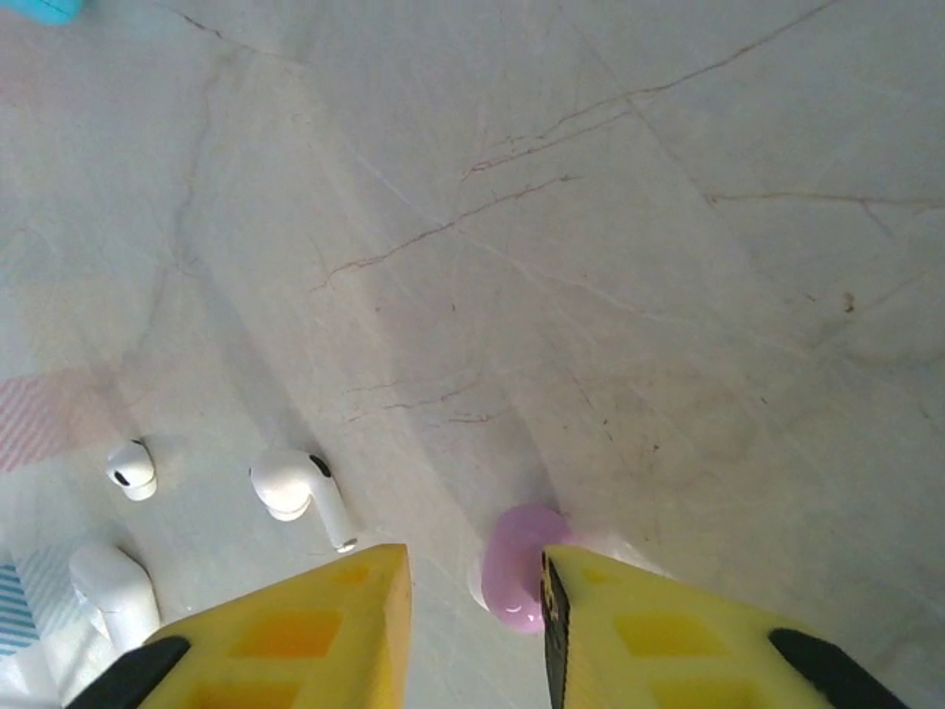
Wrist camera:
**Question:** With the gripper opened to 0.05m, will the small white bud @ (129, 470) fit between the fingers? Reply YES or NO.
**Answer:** YES

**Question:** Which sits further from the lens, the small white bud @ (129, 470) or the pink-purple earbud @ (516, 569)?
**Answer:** small white bud

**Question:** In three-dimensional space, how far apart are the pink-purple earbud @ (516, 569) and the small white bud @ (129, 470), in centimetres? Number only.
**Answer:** 18.2

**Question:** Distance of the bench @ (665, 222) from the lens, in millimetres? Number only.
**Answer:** 81

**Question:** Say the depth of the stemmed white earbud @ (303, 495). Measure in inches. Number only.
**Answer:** 5.8

